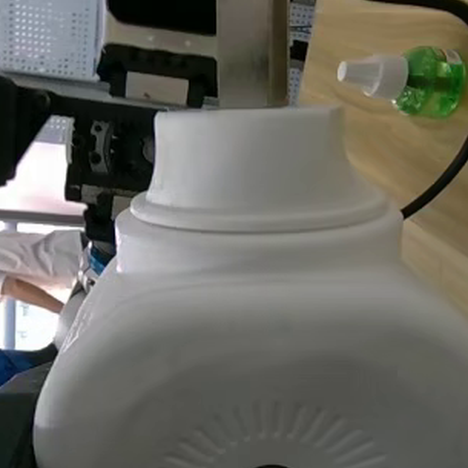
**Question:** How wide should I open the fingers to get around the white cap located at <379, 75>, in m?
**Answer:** 0.025 m wide.

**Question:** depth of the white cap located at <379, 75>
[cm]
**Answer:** Looks like 36.8 cm.

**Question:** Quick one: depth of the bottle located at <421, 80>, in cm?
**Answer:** That's 36.8 cm.

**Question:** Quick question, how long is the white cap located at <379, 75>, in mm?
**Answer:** close to 43 mm

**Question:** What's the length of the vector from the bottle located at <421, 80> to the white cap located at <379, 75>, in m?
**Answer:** Roughly 0.026 m.

